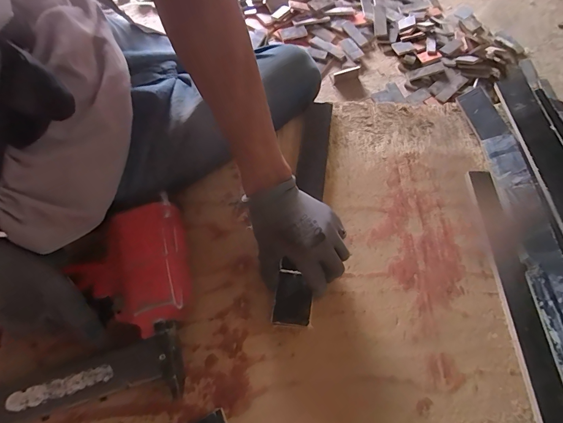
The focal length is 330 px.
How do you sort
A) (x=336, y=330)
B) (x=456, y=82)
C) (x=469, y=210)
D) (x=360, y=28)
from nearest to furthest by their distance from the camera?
(x=336, y=330)
(x=469, y=210)
(x=456, y=82)
(x=360, y=28)

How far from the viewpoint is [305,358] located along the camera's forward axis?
0.404 metres

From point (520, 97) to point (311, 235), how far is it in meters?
0.466

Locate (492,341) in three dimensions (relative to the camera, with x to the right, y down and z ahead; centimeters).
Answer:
(26.8, 16.6, 39.2)

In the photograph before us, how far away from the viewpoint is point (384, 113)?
1.919ft

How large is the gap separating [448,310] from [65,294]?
1.478ft

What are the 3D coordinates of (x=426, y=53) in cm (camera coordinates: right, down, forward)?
(71.0, -76.7, 153.9)

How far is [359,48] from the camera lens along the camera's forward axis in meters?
1.598

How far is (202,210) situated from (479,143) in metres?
0.477

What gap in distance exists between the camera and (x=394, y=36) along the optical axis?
161.6 cm

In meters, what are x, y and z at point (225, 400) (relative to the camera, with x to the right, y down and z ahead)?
(-0.063, 0.220, 0.394)

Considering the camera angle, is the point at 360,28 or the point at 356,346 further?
the point at 360,28

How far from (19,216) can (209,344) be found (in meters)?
0.240

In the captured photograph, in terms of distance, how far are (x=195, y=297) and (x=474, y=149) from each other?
50.8 centimetres

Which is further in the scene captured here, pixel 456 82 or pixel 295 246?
pixel 456 82

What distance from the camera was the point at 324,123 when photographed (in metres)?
0.575

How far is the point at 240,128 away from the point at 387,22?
1.679 metres

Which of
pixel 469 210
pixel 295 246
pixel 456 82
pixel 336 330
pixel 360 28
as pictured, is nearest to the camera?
pixel 295 246

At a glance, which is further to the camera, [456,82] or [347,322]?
[456,82]

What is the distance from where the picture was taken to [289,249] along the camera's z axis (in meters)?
0.378

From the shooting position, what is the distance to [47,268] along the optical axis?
0.376 meters

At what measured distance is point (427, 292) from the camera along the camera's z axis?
0.428 m

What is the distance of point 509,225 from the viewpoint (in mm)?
446
